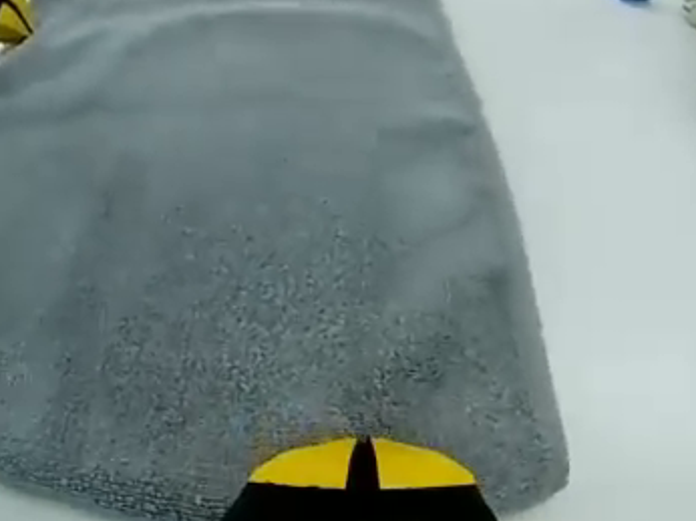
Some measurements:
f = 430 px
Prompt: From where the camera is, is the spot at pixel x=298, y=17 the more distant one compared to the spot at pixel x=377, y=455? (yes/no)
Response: Yes

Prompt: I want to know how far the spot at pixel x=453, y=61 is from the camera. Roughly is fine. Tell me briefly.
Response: Approximately 22 cm.

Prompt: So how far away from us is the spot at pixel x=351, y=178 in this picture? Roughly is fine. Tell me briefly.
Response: Looks like 17 cm.

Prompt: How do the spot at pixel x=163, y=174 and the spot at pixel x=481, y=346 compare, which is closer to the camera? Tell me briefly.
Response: The spot at pixel x=481, y=346 is closer to the camera.

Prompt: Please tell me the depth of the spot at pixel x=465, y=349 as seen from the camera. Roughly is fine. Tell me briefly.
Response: 13 cm, roughly.

